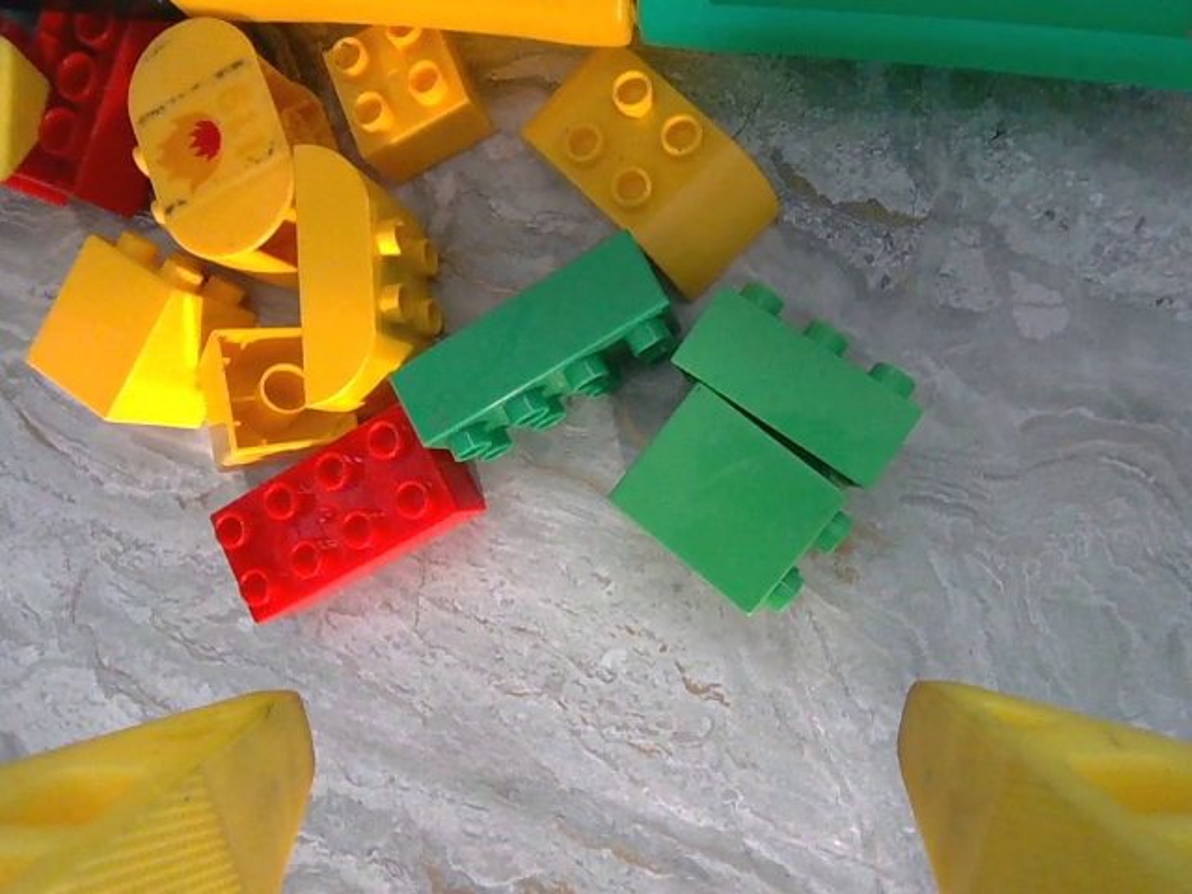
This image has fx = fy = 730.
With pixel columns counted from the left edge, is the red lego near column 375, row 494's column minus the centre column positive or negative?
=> Negative
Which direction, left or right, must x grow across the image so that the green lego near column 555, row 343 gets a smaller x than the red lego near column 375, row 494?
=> Left
